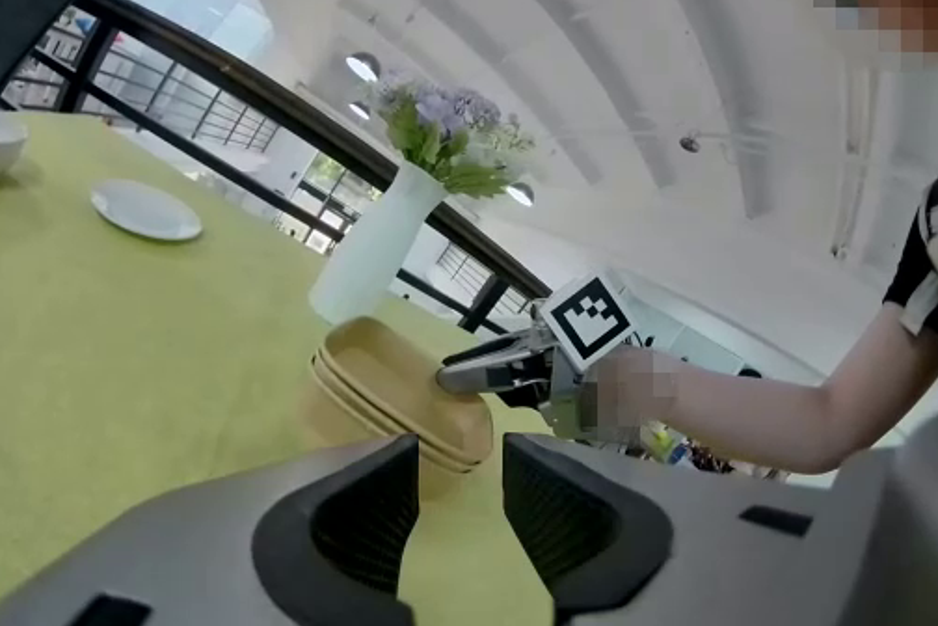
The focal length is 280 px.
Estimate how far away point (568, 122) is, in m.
3.634
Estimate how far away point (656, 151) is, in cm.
308.7
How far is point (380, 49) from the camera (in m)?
3.473
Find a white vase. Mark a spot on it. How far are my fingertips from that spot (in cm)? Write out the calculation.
Where the fingertips would meet: pixel (483, 426), depth ≈ 11.0 cm
White vase: pixel (361, 267), depth ≈ 35.1 cm
Ahead = object depth − fingertip depth = 35.1 − 11.0 = 24.1 cm
Right of the fingertips ≈ -14.2 cm
Down from the fingertips ≈ -9.2 cm
Straight-line distance = √(ahead² + right² + down²) = √(24.1² + (-14.2)² + (-9.2)²) = 29.4 cm
